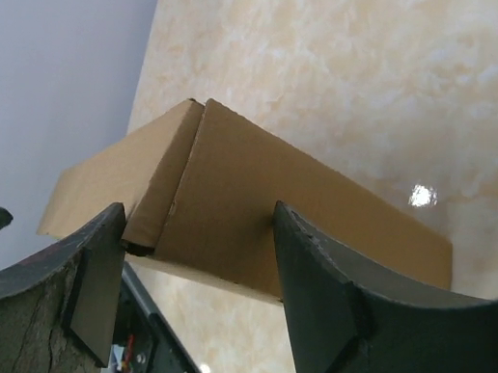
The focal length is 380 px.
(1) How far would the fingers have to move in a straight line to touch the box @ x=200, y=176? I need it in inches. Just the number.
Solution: 0.7
